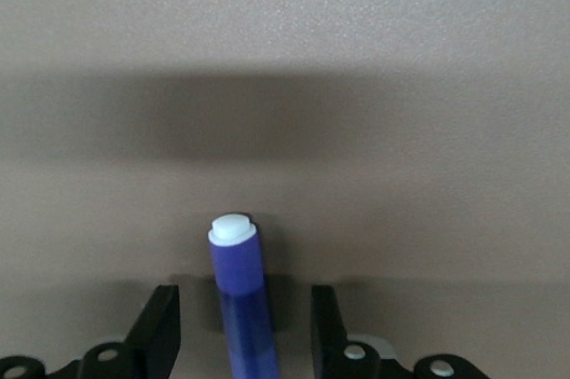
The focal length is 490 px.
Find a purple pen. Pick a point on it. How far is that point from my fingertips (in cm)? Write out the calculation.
Where the fingertips would meet: pixel (242, 312), depth ≈ 16.4 cm
Purple pen: pixel (248, 337), depth ≈ 15.2 cm
Forward = object depth − fingertip depth = 15.2 − 16.4 = -1.2 cm
Right of the fingertips ≈ 0.3 cm
Down from the fingertips ≈ 0.3 cm
Total distance = √(forward² + right² + down²) = √((-1.2)² + 0.3² + 0.3²) = 1.3 cm
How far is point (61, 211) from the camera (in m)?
0.157
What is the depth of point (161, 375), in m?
0.140
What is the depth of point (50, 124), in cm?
15.1
